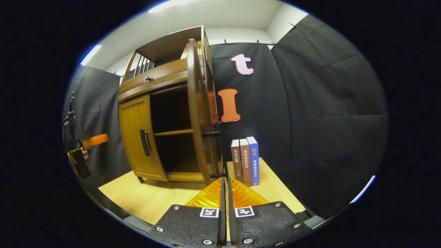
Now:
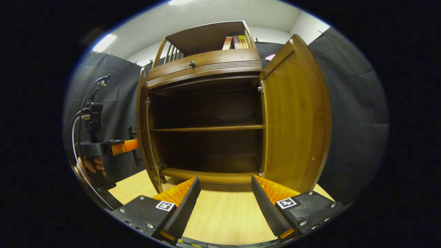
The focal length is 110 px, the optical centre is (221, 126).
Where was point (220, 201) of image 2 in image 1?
[184, 198]
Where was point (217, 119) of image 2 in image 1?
[183, 123]
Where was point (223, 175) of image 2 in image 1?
[186, 175]
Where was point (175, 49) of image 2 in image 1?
[146, 59]
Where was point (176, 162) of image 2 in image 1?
hidden
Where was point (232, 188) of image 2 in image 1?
[197, 187]
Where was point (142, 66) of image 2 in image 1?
[120, 76]
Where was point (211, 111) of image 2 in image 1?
[176, 116]
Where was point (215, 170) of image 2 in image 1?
[180, 170]
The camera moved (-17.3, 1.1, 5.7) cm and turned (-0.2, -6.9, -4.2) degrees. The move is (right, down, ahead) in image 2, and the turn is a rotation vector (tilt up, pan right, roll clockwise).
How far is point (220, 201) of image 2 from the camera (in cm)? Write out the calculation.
Match in image 1: (184, 198)
Lens distortion: too large to triangulate
Estimated depth ≈ 42.8 cm
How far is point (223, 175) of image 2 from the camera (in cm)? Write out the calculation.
Match in image 1: (186, 175)
Lens distortion: too large to triangulate
Estimated depth ≈ 54.0 cm
